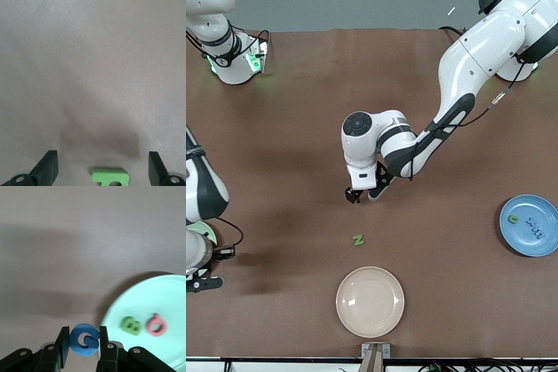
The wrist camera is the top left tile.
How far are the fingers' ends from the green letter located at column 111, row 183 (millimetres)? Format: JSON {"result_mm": 18}
